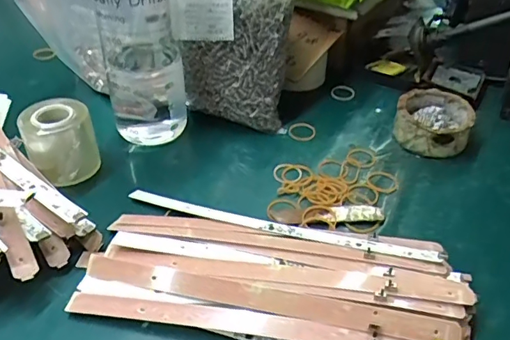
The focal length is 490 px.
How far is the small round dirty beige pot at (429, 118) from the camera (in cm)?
53.0
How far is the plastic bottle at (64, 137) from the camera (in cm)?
47.4
